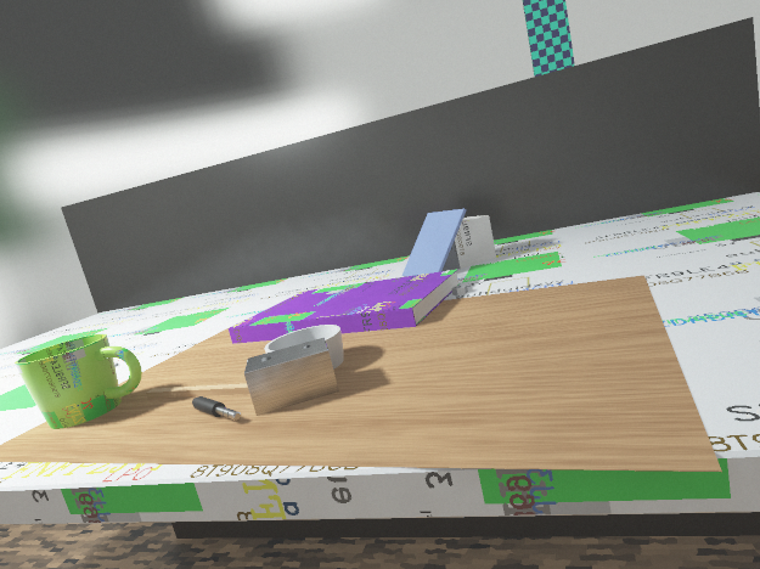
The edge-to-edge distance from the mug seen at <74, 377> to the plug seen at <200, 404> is 7 cm.
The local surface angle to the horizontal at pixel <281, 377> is 90°.
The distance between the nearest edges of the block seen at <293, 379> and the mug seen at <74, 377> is 11 cm.
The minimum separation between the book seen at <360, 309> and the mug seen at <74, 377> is 14 cm.
